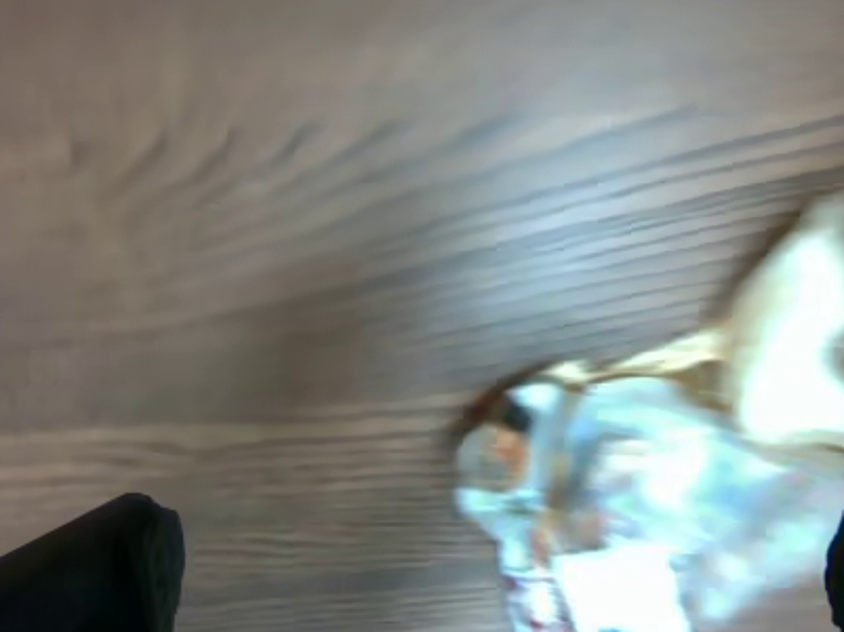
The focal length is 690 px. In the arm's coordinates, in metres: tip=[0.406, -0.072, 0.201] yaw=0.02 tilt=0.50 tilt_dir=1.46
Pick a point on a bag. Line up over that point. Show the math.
Bag: pixel (729, 464)
Where the gripper would land: (462, 386)
Gap right in the picture ≈ 0.106 m
Gap up in the picture ≈ -0.026 m
Picture right, in the arm's axes = (cos(yaw), sin(yaw)) = (cos(0.02), sin(0.02)) = (1.000, 0.020)
Picture up, in the arm's axes = (-sin(yaw), cos(yaw)) = (-0.020, 1.000)
Move = gap right · picture right + gap up · picture up = 0.106 · (1.000, 0.020) + (-0.026) · (-0.020, 1.000) = (0.107, -0.024) m
Goal = tip + move = (0.406, -0.072) + (0.107, -0.024) = (0.513, -0.096) m
Distance to move = √(0.107² + (-0.024)²) = 0.110 m
Already lined up (within 0.02 m)? 0.110 ≥ 0.02, so no
